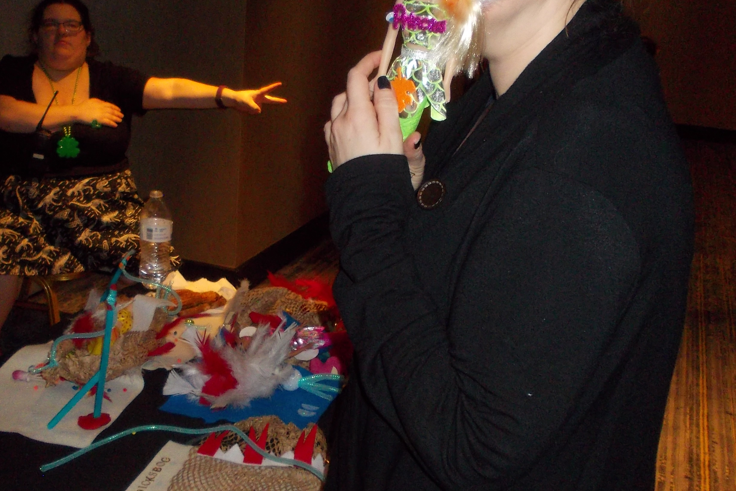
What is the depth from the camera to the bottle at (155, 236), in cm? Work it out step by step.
Edge pixels: (156, 190), (155, 282)
Actual size across the view ~ 19.1 cm
Apparent size = sqrt((156 - 155)**2 + (282 - 190)**2) = 92 px
Focal length ~ 880 px
Depth = focal length * actual size / apparent size = 880 * 19.1 / 92 = 182.7 cm
